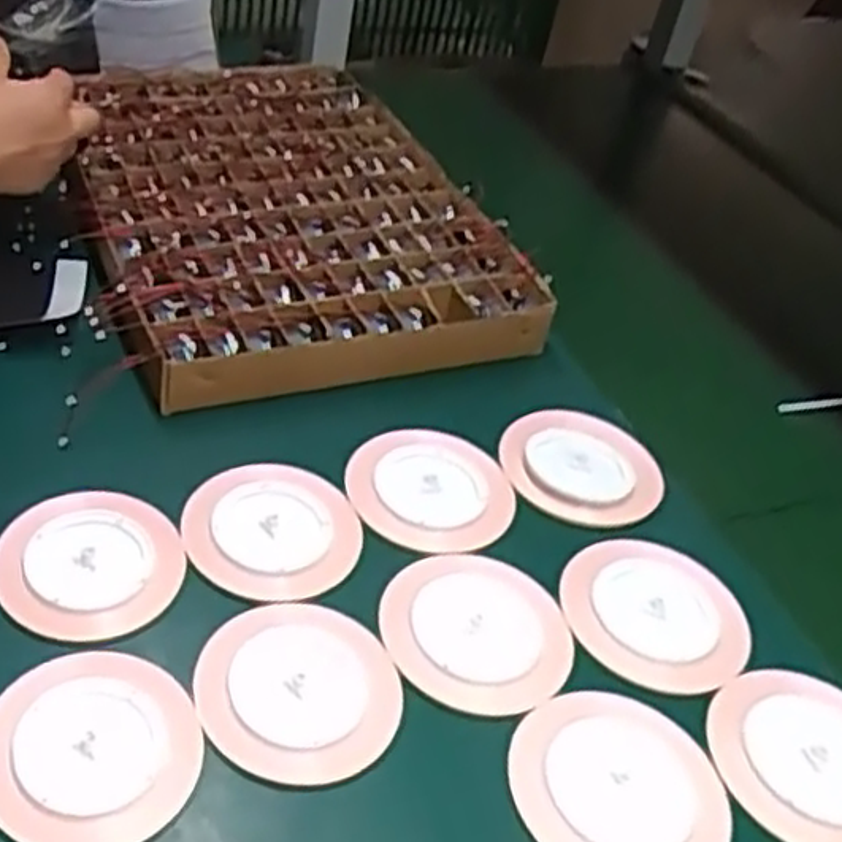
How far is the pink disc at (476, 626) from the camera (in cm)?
55.8
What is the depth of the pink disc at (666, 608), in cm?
57.9
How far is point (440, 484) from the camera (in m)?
0.632
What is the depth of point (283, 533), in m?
0.594
